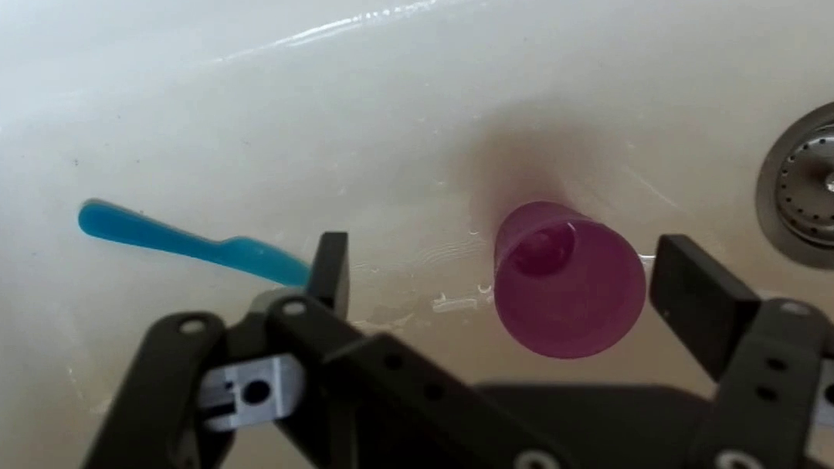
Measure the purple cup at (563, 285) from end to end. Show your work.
Actual size ≈ 8.5 cm
Opposite edges: (495, 251), (635, 322)
Size in the image = √((635 - 495)² + (322 - 251)²) = 157 px
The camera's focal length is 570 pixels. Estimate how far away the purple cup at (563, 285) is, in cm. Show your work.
Distance = focal length × actual size / size in the image = 570 × 8.5 / 157 = 30.9 cm
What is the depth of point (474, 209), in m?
0.37
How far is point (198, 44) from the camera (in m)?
0.35
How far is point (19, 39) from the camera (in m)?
0.35
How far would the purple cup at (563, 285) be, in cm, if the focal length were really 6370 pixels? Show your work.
Distance = focal length × actual size / size in the image = 6370 × 8.5 / 157 = 344.9 cm
